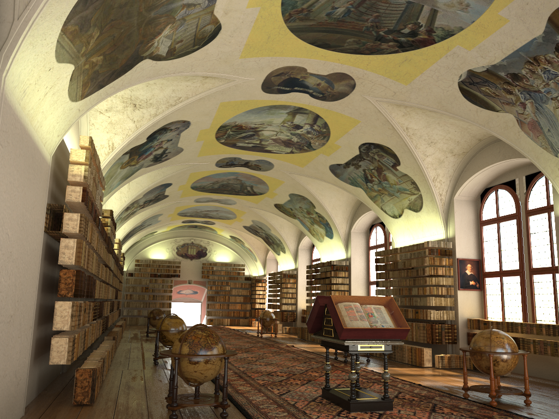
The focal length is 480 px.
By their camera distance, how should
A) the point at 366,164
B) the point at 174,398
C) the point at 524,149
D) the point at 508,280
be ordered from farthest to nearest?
the point at 366,164, the point at 508,280, the point at 524,149, the point at 174,398

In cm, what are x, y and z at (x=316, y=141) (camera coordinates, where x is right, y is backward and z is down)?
(127, -1666, -267)

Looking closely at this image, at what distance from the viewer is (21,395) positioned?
287 inches

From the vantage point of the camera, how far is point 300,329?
82.4 ft

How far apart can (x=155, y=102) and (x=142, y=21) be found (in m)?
4.66

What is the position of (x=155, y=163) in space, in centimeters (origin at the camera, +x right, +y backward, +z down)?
(-432, -1693, -193)

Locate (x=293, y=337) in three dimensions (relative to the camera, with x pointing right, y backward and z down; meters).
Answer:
(0.74, -25.82, 6.34)

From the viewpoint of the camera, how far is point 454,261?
15.3 meters

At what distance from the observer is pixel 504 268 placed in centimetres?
1444

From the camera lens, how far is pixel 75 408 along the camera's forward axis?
8055mm

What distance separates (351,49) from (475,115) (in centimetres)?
358

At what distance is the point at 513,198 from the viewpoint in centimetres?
1416

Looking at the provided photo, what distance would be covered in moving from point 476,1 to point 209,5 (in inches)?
191

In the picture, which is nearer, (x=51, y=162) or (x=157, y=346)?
(x=51, y=162)

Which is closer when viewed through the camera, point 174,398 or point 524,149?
point 174,398

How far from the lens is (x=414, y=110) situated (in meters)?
13.1

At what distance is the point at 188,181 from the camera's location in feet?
72.9

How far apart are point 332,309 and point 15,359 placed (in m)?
4.97

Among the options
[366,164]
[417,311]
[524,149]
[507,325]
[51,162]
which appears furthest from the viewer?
[366,164]

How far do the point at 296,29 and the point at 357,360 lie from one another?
6851 mm

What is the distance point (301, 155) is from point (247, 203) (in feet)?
31.0

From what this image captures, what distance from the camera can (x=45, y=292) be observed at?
9145 millimetres

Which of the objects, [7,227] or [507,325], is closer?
[7,227]
